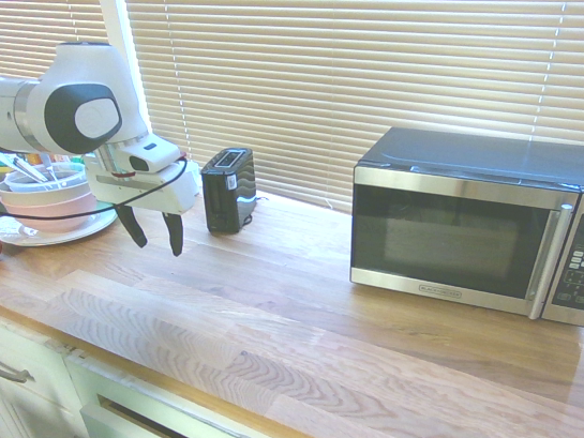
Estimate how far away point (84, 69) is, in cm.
55.3
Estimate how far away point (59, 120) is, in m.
0.516
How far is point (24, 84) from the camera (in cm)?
53.1
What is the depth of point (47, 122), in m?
0.515
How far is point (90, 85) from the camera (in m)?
0.547
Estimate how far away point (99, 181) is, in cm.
71.9
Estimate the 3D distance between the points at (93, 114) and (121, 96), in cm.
7.3
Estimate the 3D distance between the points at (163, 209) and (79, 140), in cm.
17.5
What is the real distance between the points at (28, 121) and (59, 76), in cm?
6.8
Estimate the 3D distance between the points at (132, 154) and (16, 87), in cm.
15.2
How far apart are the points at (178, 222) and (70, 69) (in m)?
0.272
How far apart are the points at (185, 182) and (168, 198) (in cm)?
3.7
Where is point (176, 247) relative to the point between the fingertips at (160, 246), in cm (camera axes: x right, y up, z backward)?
4.2, -0.3, 3.2
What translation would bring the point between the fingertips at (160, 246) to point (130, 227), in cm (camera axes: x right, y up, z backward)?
-4.8, 3.5, 1.6
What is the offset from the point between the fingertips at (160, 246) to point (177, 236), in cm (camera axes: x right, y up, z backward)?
4.6, 1.8, 4.1
